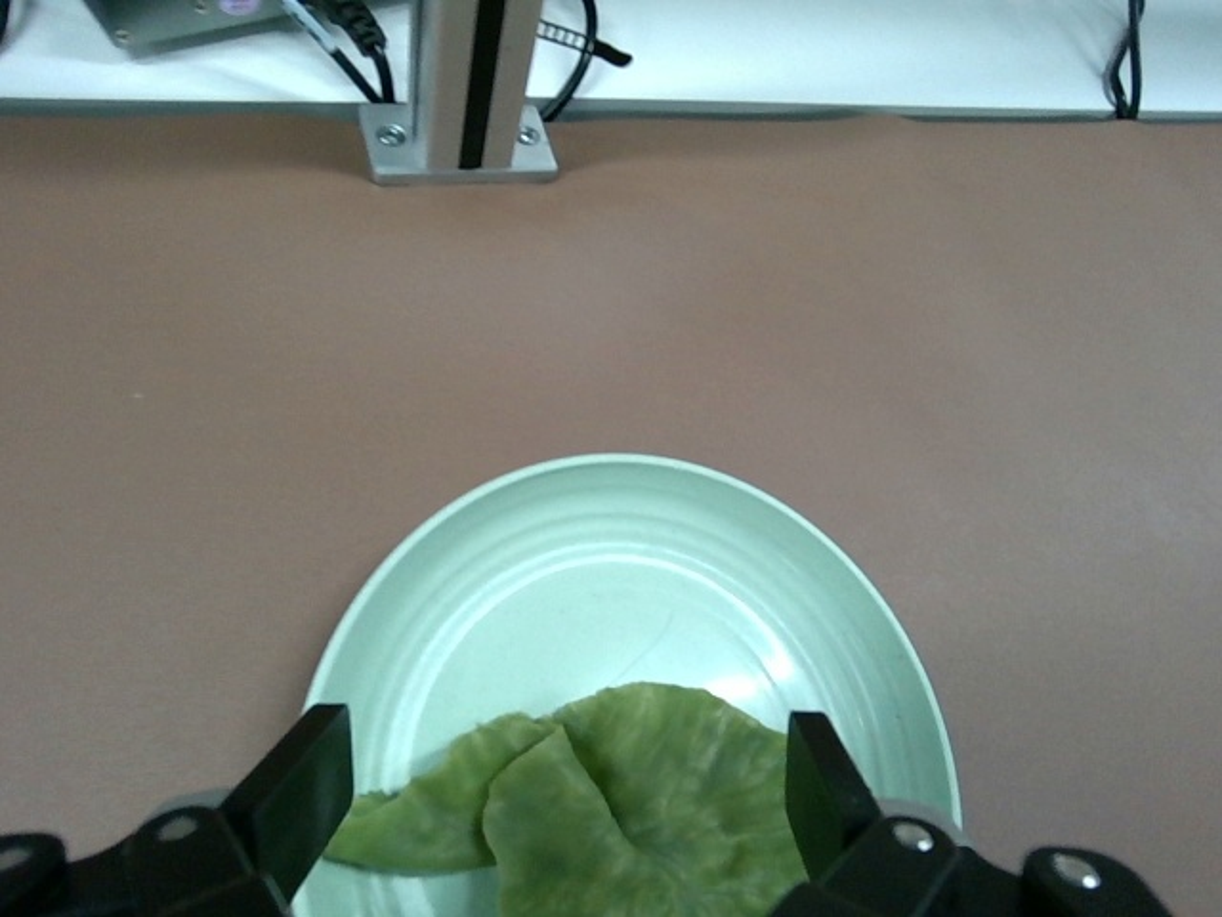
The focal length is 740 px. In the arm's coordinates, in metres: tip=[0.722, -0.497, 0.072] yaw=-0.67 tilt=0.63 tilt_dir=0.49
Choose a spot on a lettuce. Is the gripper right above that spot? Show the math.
Lettuce: pixel (611, 803)
Where the gripper would land: (532, 769)
Offset right in the picture ≈ 0.025 m
Offset up in the picture ≈ -0.009 m
Picture right, in the arm's axes = (cos(yaw), sin(yaw)) = (cos(-0.67), sin(-0.67)) = (0.784, -0.621)
Picture up, in the arm's axes = (-sin(yaw), cos(yaw)) = (0.621, 0.784)
Move = offset right × picture right + offset up × picture up = 0.025 × (0.784, -0.621) + (-0.009) × (0.621, 0.784) = (0.014, -0.023) m
New position = tip + move = (0.722, -0.497) + (0.014, -0.023) = (0.736, -0.520) m
Length of the move = √(0.014² + (-0.023)²) = 0.027 m
Lined up (within 0.02 m)? 0.027 ≥ 0.02, so no
